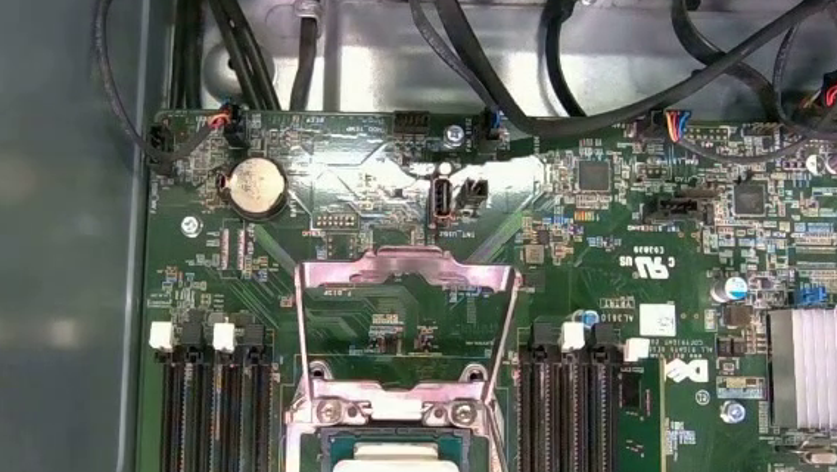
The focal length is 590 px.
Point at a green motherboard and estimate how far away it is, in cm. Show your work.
Pixel: (646, 260)
Endpoints: (141, 375), (771, 388)
Apparent size = √((771 − 141)² + (388 − 375)²) = 630 px
Physical size ≈ 22.5 cm
Distance from the camera = focal length × physical size ÷ apparent size = 590 × 22.5 ÷ 630 = 21.1 cm
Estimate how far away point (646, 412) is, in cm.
18.2
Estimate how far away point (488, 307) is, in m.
0.209
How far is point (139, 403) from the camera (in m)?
0.204
